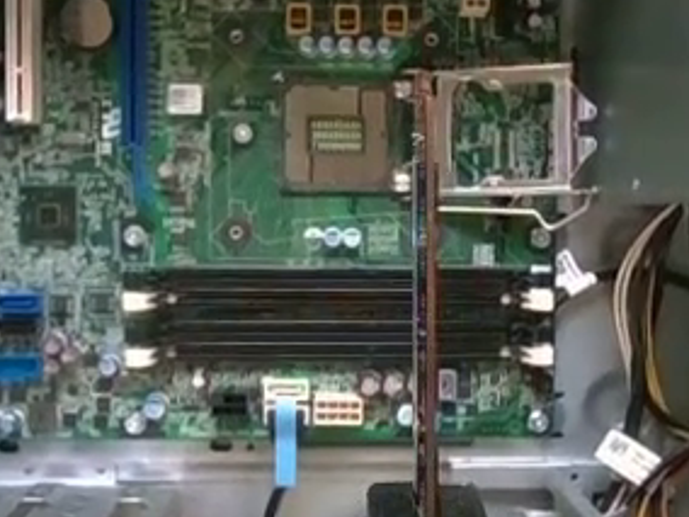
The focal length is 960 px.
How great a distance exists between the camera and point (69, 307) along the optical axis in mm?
372

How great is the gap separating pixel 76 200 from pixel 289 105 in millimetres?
90

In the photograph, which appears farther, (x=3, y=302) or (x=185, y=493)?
(x=185, y=493)

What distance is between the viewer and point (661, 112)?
0.285 metres

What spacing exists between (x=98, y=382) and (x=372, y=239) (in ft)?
0.394

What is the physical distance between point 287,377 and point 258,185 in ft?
0.246

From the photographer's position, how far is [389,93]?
0.370 meters

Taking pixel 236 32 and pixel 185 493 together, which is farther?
pixel 185 493

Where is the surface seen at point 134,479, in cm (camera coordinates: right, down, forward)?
(-8.5, 8.9, 38.8)

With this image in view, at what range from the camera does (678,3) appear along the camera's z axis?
270 millimetres

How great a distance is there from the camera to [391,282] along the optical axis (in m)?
0.368

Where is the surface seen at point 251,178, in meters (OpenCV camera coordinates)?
(-0.036, -0.031, 0.372)

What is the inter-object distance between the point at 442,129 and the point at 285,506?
0.164 meters

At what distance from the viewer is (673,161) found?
10.80 inches

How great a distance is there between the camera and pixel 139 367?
35.5 cm

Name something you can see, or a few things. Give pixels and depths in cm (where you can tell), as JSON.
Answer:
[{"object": "socket", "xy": [340, 134], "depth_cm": 37.0}, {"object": "ram", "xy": [425, 299]}]

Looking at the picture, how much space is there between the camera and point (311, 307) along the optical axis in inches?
14.55

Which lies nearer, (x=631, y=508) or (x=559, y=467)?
(x=631, y=508)
